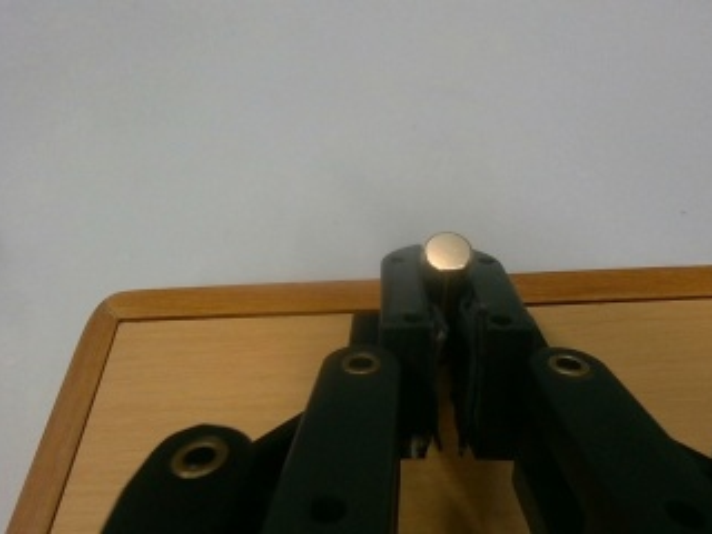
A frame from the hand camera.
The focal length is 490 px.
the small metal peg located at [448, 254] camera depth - 3.4 inches
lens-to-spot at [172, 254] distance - 6.4 inches
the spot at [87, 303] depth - 6.1 inches
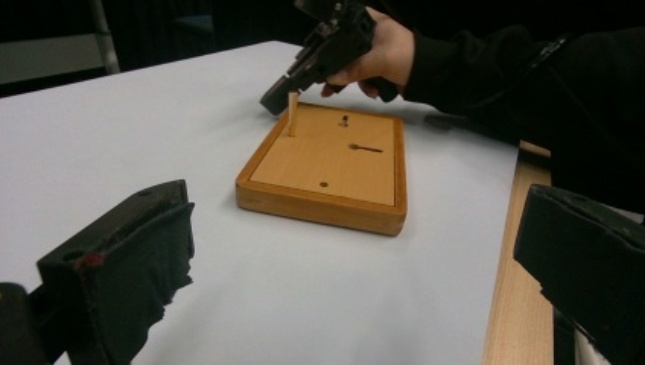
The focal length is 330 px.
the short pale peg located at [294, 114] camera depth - 12.1 inches
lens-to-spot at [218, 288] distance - 7.2 inches
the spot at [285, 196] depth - 8.9 inches
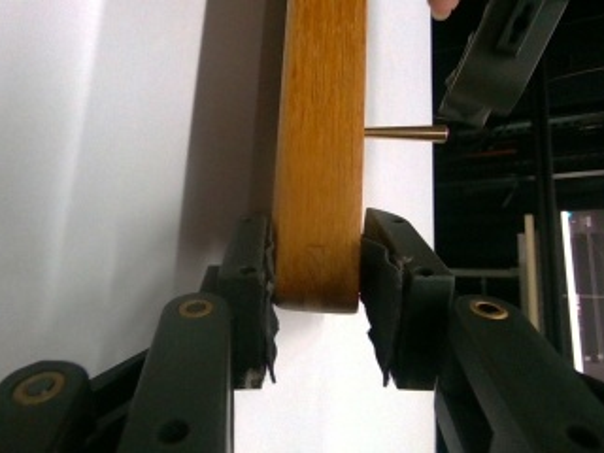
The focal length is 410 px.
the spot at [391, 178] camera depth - 13.7 inches
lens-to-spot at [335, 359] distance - 9.0 inches
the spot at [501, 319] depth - 2.7 inches
